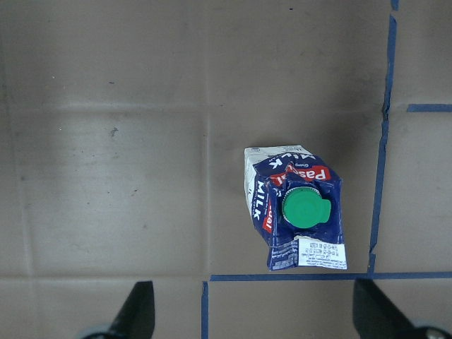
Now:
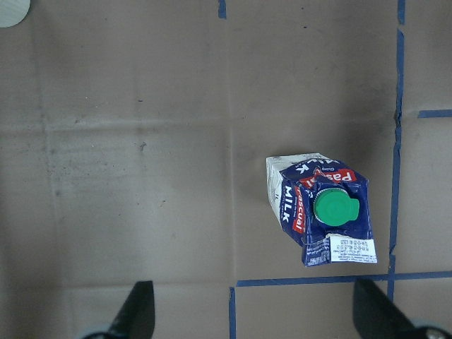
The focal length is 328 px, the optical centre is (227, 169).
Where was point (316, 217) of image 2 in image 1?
[285, 217]
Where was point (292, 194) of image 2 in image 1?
[263, 190]
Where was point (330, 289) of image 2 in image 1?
[306, 287]
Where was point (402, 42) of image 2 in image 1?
[395, 29]
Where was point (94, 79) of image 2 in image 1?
[61, 57]
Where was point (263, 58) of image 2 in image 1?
[245, 41]
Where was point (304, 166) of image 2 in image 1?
[277, 160]
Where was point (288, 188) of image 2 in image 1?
[260, 184]
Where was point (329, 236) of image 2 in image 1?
[298, 238]
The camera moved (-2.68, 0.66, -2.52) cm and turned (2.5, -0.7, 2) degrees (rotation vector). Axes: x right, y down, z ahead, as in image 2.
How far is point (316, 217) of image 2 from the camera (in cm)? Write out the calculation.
In image 1: (285, 217)
Lens distortion: small
With the camera's turn undone = (285, 217) rotated by (-2.5, 0.7, -2) degrees = (291, 230)
Shift in x = 291 - 316 = -25 px
Pixels from centre = 291 - 227 = 64 px
Depth = (focal length × move right - pixels from centre × move ahead) / shift = (328 × (-2.68) - 64 × (-2.52)) / (-25) = (-879.04 - (-161.28)) / (-25) = -717.76 / (-25) = 28.7 cm
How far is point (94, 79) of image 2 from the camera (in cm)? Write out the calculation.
In image 1: (61, 57)
Lens distortion: small
With the camera's turn undone = (61, 57) rotated by (-2.5, 0.7, -2) degrees = (65, 79)
Shift in x = 65 - 94 = -29 px
Pixels from centre = 65 - 227 = -162 px
Depth = (focal length × move right - pixels from centre × move ahead) / shift = (328 × (-2.68) - (-162) × (-2.52)) / (-29) = (-879.04 - 408.24) / (-29) = -1287.28 / (-29) = 44.4 cm
